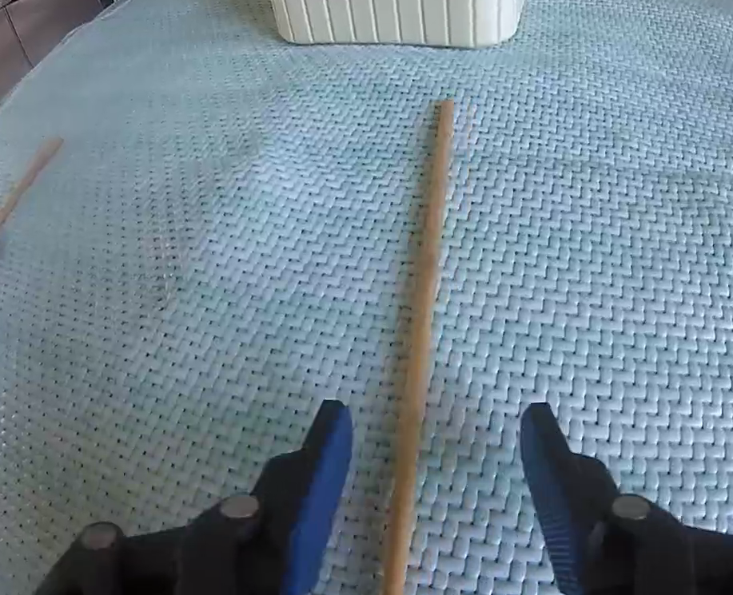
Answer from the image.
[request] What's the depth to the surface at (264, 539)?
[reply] 7.4 cm
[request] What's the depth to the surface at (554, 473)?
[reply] 8.6 cm
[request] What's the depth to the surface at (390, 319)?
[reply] 16.4 cm
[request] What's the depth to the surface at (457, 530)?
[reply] 12.1 cm
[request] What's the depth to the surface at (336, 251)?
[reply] 18.6 cm
